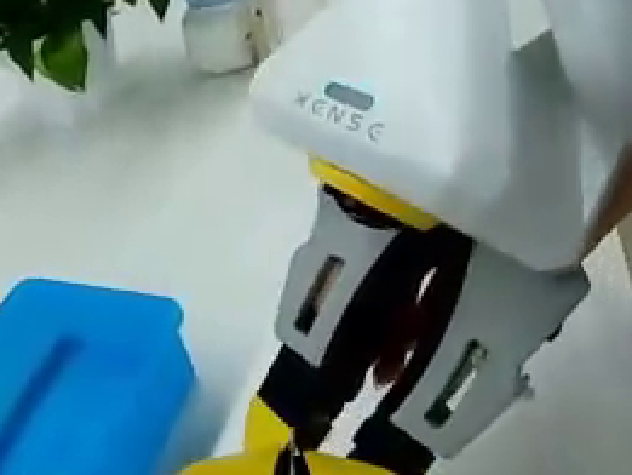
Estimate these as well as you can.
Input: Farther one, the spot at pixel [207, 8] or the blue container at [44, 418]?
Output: spot at pixel [207, 8]
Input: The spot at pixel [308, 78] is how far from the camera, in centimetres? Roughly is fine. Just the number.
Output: 8
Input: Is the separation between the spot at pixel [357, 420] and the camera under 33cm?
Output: yes
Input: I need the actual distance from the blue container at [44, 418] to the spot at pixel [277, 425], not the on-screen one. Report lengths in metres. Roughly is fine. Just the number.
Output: 0.18
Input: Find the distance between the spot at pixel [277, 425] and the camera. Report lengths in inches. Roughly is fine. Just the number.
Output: 7
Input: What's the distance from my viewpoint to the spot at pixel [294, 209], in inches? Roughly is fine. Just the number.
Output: 16
